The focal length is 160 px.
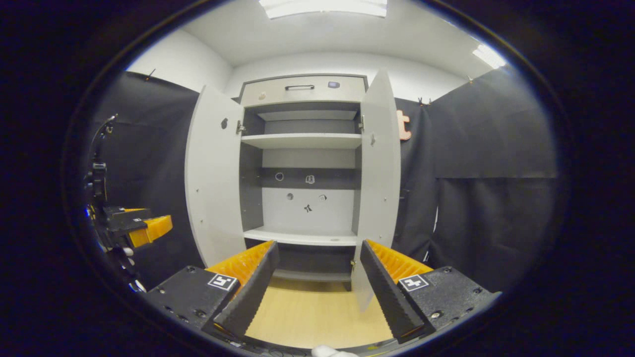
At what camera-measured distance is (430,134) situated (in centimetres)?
103.6

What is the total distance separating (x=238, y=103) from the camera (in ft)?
1.62

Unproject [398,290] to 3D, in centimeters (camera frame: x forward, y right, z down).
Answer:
(6.2, 4.5, 7.0)

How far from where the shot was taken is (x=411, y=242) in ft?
3.55

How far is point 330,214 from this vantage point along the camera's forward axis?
2.941ft

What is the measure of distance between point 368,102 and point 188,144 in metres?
0.54

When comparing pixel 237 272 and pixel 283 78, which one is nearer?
pixel 237 272

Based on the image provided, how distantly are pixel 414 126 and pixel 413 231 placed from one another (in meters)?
0.97

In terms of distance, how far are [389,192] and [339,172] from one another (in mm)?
571

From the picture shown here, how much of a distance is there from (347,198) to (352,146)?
1.124 feet

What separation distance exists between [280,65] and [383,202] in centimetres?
165.6

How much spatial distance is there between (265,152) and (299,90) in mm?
460

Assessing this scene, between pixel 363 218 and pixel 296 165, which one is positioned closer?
pixel 363 218

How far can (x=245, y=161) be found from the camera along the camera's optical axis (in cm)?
64.5

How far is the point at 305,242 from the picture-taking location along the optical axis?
1.956 ft

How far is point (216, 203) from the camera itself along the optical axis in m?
0.43

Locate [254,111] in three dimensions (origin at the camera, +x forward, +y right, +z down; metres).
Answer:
(0.609, -0.287, -0.359)

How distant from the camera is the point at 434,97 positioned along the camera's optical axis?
1.03 metres

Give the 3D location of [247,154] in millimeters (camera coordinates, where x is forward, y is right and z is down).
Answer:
(659, -322, -141)

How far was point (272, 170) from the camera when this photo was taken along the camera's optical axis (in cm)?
87.7

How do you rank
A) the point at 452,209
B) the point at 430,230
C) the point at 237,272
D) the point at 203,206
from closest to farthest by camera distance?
1. the point at 237,272
2. the point at 203,206
3. the point at 452,209
4. the point at 430,230

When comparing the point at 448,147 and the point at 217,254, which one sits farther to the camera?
the point at 448,147

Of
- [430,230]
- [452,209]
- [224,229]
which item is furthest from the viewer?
[430,230]
